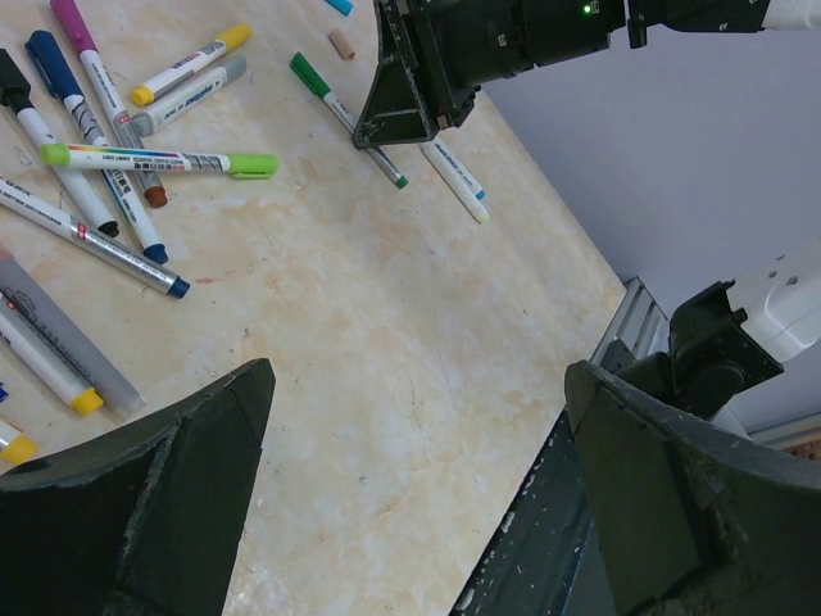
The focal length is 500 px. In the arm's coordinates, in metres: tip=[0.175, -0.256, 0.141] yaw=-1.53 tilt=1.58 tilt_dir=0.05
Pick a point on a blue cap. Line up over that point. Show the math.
Blue cap: pixel (46, 57)
Spot straight below the gripper: (245, 497)
Offset right in the image: about -0.164 m
Offset up in the image: about 0.181 m
Image right, in the arm's axes = (cos(yaw), sin(yaw)) = (cos(-1.53), sin(-1.53)) = (0.041, -0.999)
Image up, in the arm's axes = (-sin(yaw), cos(yaw)) = (0.999, 0.041)
Move = offset right * image right + offset up * image up = -0.164 * (0.041, -0.999) + 0.181 * (0.999, 0.041) = (0.174, 0.171) m
New position = tip + move = (0.175, -0.256) + (0.174, 0.171) = (0.349, -0.085) m
Distance to move = sqrt(0.174^2 + 0.171^2) = 0.244 m
Already lined up (within 0.02 m)? 0.244 >= 0.02, so no
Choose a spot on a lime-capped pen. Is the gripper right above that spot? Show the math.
Lime-capped pen: pixel (75, 157)
Spot straight below the gripper: (245, 497)
Offset right in the image: about -0.125 m
Offset up in the image: about 0.115 m
Image right, in the arm's axes = (cos(yaw), sin(yaw)) = (cos(-1.53), sin(-1.53)) = (0.041, -0.999)
Image up, in the arm's axes = (-sin(yaw), cos(yaw)) = (0.999, 0.041)
Move = offset right * image right + offset up * image up = -0.125 * (0.041, -0.999) + 0.115 * (0.999, 0.041) = (0.110, 0.130) m
New position = tip + move = (0.175, -0.256) + (0.110, 0.130) = (0.285, -0.126) m
Distance to move = sqrt(0.110^2 + 0.130^2) = 0.170 m
Lined up (within 0.02 m)? 0.170 >= 0.02, so no
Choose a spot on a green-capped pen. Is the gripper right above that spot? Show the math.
Green-capped pen: pixel (300, 64)
Spot straight below the gripper: (245, 497)
Offset right in the image: about -0.047 m, ignoring height (the point only appears right of the landing spot because of the viewpoint)
Offset up in the image: about 0.337 m
Image right, in the arm's axes = (cos(yaw), sin(yaw)) = (cos(-1.53), sin(-1.53)) = (0.041, -0.999)
Image up, in the arm's axes = (-sin(yaw), cos(yaw)) = (0.999, 0.041)
Move = offset right * image right + offset up * image up = -0.047 * (0.041, -0.999) + 0.337 * (0.999, 0.041) = (0.335, 0.061) m
New position = tip + move = (0.175, -0.256) + (0.335, 0.061) = (0.510, -0.195) m
Distance to move = sqrt(0.335^2 + 0.061^2) = 0.341 m
Lined up (within 0.02 m)? 0.341 >= 0.02, so no
